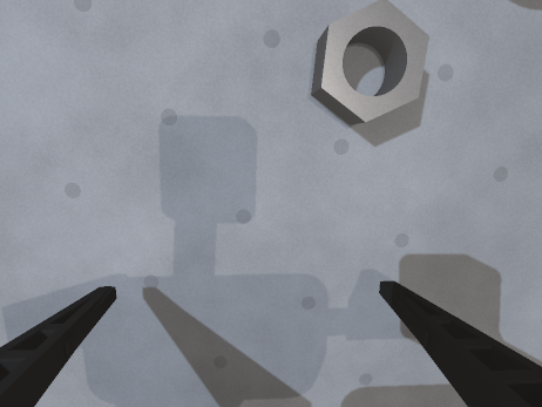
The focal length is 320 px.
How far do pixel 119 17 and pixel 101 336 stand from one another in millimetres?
123

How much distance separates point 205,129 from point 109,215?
50 millimetres

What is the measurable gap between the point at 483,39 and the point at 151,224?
0.142 m

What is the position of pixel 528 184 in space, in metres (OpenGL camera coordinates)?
(0.104, 0.008, -0.133)

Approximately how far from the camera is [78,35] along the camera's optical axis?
11.1 cm

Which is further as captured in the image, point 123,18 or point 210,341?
point 210,341

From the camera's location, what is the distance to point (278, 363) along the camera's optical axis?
0.459 ft

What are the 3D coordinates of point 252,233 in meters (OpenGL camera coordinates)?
(-0.007, -0.012, -0.128)

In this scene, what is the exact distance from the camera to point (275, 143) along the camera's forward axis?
12.2cm

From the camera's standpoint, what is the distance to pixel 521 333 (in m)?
0.146

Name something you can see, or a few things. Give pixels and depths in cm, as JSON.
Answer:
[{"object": "nut", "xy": [393, 51], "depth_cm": 11.0}]

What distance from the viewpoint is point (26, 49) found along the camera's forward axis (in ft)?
0.361

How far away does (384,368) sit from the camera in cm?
14.4

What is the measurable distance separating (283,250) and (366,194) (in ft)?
0.131

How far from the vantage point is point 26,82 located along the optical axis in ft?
0.367

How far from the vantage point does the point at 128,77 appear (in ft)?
0.375
